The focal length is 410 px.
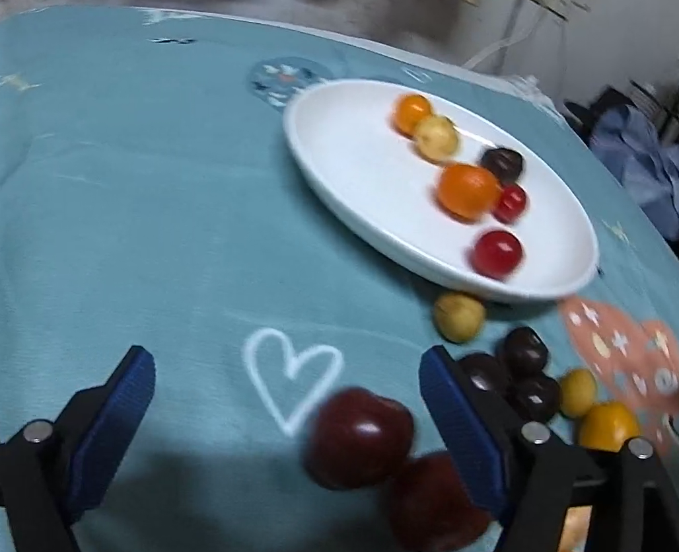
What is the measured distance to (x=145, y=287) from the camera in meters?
0.172

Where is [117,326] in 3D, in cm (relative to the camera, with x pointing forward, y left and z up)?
(15.4, 9.4, -2.4)

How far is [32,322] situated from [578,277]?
303 millimetres

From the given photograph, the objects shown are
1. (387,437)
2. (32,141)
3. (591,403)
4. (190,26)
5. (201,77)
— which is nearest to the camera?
(387,437)

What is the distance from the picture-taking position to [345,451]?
0.414 feet

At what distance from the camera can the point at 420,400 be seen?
0.180 m

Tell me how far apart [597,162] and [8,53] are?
73.0cm

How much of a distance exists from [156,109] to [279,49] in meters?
0.204

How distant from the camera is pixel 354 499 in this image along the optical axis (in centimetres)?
14.1

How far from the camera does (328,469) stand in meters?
0.130

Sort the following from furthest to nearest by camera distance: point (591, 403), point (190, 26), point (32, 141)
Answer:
point (190, 26), point (32, 141), point (591, 403)

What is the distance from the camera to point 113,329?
0.153 meters

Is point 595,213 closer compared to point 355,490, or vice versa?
point 355,490

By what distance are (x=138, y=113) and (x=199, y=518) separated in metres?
0.272

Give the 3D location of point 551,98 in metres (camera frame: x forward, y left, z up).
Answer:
(1.146, -0.742, 0.573)

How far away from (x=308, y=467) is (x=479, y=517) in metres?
0.067

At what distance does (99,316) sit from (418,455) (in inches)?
5.92

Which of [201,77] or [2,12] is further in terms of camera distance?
[2,12]

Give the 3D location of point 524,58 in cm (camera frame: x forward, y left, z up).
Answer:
(104.2, -60.4, 65.2)

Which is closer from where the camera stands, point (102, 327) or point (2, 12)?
point (102, 327)

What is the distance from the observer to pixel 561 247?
28.9 cm

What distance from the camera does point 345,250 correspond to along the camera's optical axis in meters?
0.230

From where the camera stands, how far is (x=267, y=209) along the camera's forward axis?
23.3cm
